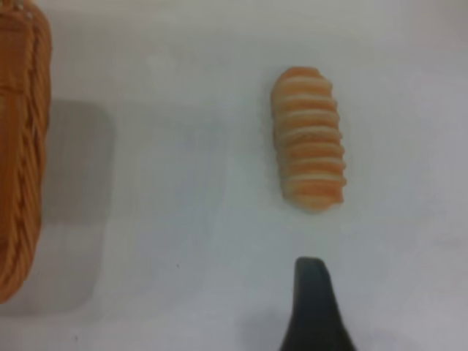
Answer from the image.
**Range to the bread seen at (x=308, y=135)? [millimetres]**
About 409 millimetres

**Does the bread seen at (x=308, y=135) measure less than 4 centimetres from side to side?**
No

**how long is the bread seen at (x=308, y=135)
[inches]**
About 5.7 inches

